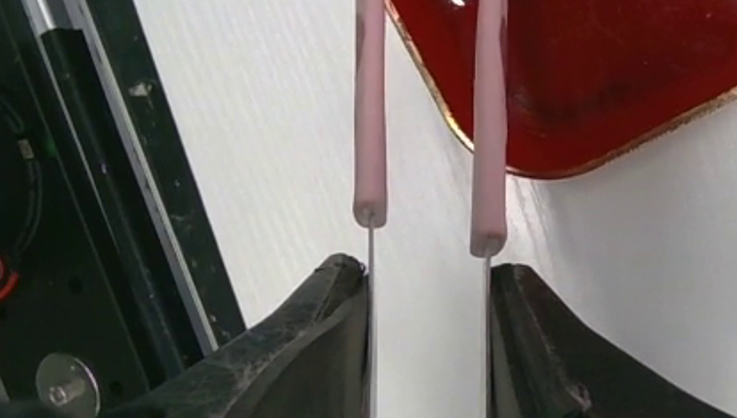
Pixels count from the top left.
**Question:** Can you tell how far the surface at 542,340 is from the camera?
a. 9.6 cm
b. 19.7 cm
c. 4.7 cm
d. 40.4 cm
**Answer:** a

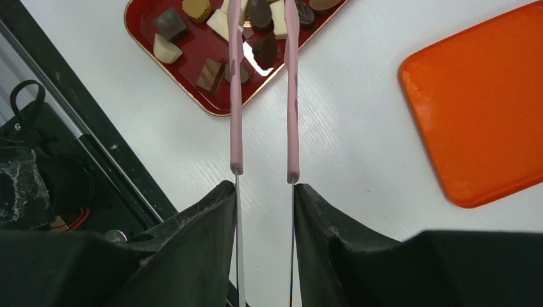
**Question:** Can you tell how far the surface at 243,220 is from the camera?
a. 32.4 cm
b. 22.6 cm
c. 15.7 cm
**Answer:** a

